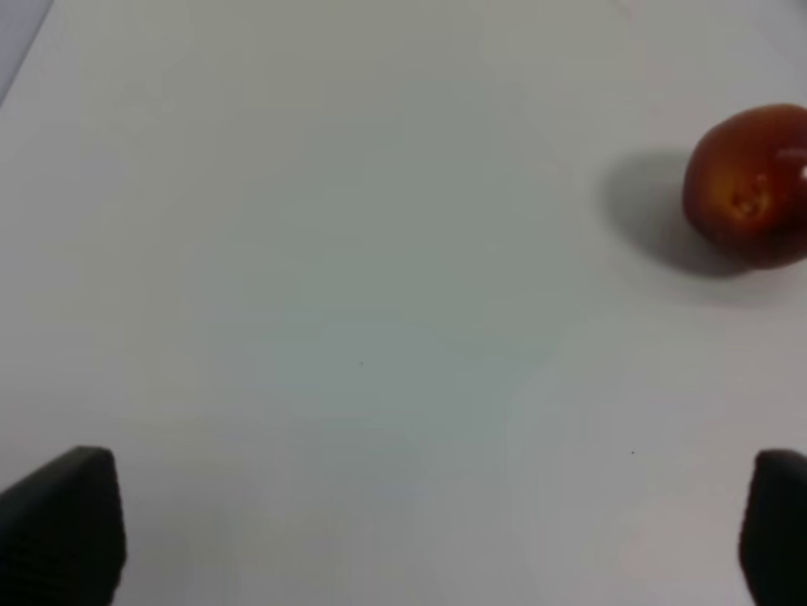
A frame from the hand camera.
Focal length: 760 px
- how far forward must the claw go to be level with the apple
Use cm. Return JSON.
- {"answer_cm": 24.3}
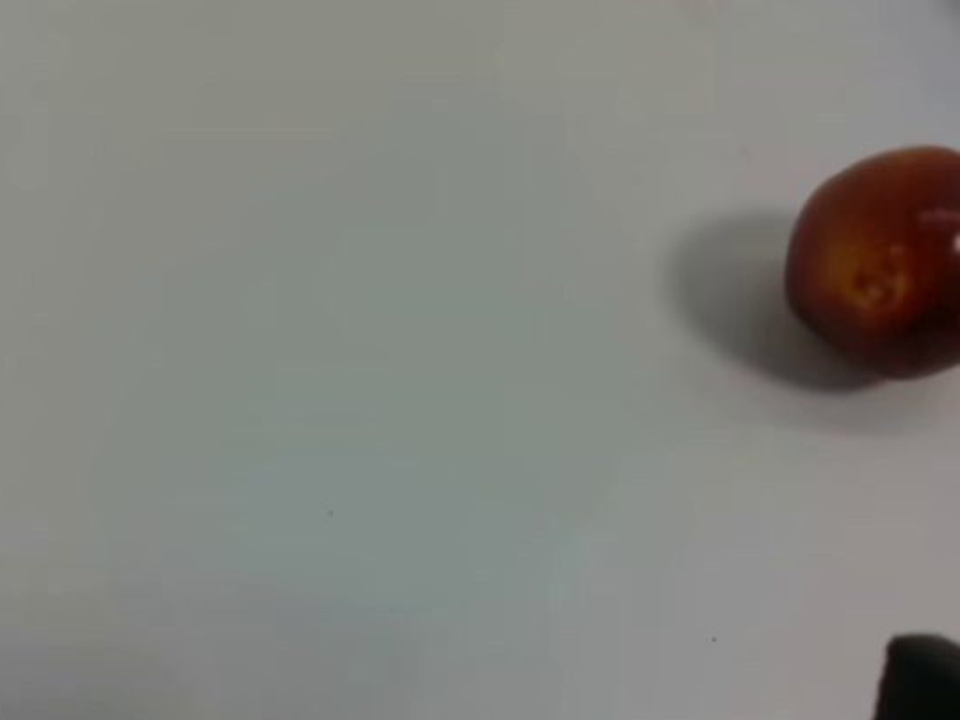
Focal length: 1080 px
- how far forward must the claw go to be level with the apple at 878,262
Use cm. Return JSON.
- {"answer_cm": 24.3}
